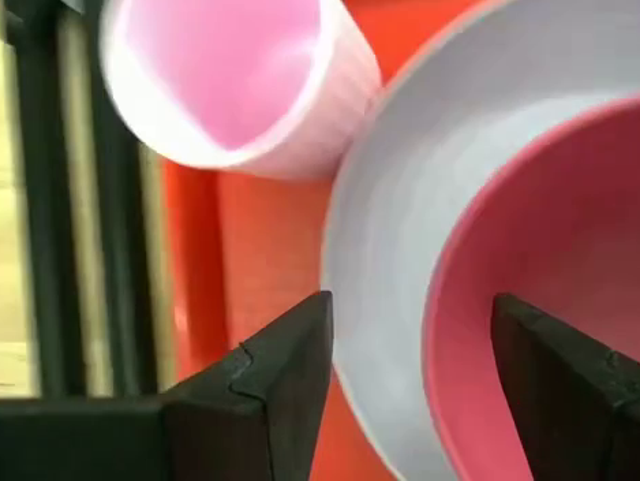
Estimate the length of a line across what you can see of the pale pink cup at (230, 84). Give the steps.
True size ≈ 10.5 cm
Edges: (107, 84), (381, 84)
Size in pixels = 381 − 107 = 274 px
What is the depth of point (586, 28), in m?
0.184
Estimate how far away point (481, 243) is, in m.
0.138
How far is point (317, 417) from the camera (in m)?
0.090
